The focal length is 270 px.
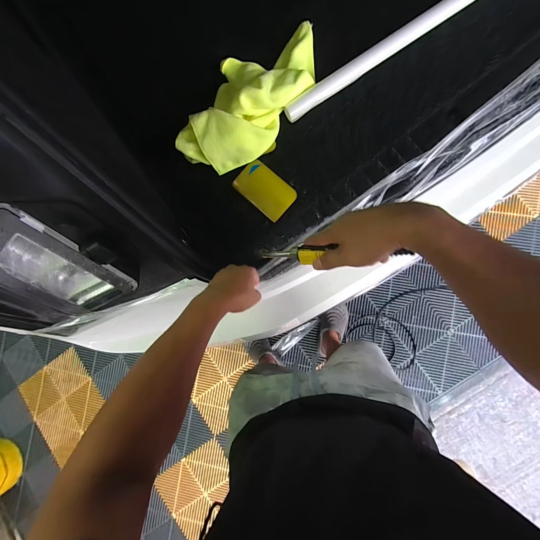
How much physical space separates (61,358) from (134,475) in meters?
1.472

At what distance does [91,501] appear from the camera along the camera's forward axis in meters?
0.220

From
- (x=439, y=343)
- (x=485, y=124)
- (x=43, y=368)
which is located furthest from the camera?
(x=43, y=368)

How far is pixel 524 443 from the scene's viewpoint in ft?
3.636

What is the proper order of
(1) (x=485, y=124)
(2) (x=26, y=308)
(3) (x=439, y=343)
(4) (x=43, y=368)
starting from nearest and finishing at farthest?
(2) (x=26, y=308), (1) (x=485, y=124), (3) (x=439, y=343), (4) (x=43, y=368)

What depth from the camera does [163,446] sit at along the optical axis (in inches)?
10.94

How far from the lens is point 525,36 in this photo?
486 mm

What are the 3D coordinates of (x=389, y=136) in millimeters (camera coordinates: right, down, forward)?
(231, -258, 512)

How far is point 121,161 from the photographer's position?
1.682 feet

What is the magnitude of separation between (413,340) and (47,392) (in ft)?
5.872

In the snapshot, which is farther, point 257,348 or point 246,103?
point 257,348

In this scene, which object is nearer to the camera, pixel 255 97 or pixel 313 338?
pixel 255 97

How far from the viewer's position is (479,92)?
494 mm

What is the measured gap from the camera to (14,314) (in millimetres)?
418

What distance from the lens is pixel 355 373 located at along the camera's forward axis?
57.3 cm

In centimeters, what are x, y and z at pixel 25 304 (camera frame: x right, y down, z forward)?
(-38.4, 5.4, 41.7)

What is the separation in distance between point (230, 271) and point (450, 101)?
52.6 cm

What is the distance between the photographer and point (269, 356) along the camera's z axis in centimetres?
117.1

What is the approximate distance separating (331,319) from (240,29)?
0.989 m

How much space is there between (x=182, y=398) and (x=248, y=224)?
33.2cm

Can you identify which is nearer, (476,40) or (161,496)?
(476,40)

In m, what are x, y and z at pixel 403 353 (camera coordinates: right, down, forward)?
(0.590, 0.369, 1.170)

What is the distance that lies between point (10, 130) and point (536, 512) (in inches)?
77.76
